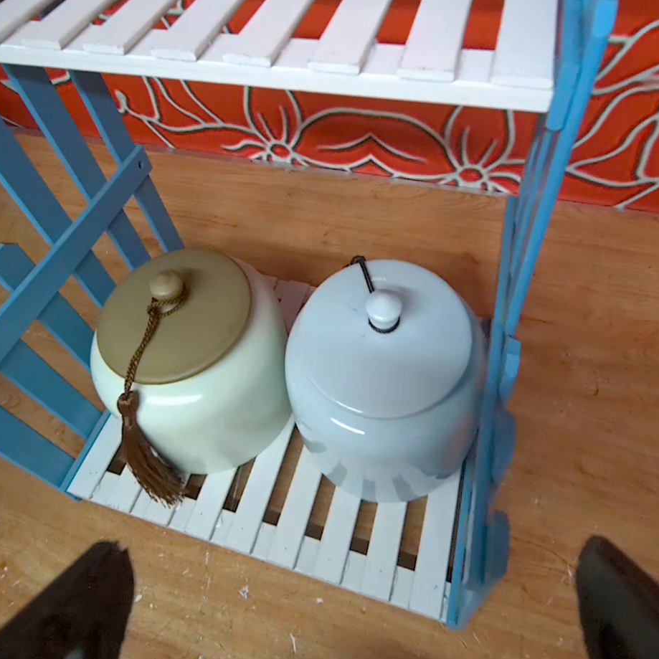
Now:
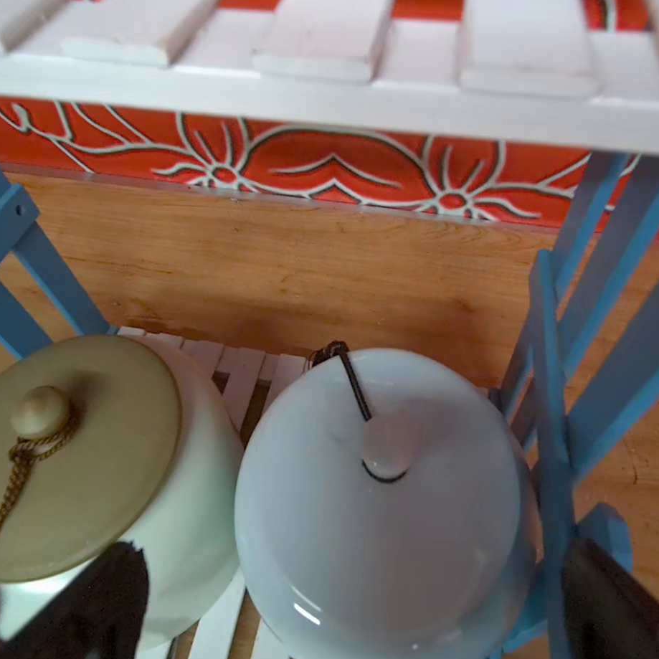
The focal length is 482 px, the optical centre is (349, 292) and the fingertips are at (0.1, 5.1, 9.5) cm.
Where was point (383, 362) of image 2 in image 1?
[389, 267]
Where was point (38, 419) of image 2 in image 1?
[165, 286]
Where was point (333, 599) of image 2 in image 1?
[346, 397]
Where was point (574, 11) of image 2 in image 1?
[458, 36]
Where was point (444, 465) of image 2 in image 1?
[421, 322]
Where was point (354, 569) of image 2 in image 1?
[360, 380]
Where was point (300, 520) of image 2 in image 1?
[327, 354]
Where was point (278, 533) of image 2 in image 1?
[313, 360]
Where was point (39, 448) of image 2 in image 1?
[164, 307]
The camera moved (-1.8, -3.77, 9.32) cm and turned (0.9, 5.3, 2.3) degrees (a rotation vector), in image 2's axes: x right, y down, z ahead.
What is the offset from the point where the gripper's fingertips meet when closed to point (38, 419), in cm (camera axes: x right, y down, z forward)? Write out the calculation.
Match in image 1: (165, 286)
Lens distortion: small, but non-square pixels can throw off triangulation
Estimated depth ≈ 18.5 cm
Right of the camera ≈ -11.9 cm
Down from the camera ≈ 4.6 cm
Offset = (right, down, depth) − fingertips = (-11.9, 4.6, 18.5) − (0.1, 5.1, 9.5) = (-12.0, -0.5, 9.0) cm
Between the fingers? no
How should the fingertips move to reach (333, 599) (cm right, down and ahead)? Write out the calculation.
Match in image 1: (346, 397)
Lens distortion: small
Without the rotation = (346, 397) rotated by (-0.9, -5.3, -2.3) degrees = (306, 406)
Disparity in y = 406 − 599 = -193 px
Pixels from centre = 406 − 292 = 114 px
Depth = (focal length × move down − pixels from centre × move ahead) ÷ disparity = (482 × (-3.77) − 114 × 9.32) ÷ (-193) = (-1817.14 − 1062.48) ÷ (-193) = -2879.62 ÷ (-193) = 14.9 cm
Right of the camera ≈ -0.5 cm
Down from the camera ≈ 8.9 cm
Offset = (right, down, depth) − fingertips = (-0.5, 8.9, 14.9) − (0.1, 5.1, 9.5) = (-0.6, 3.8, 5.4) cm
Between the fingers? no
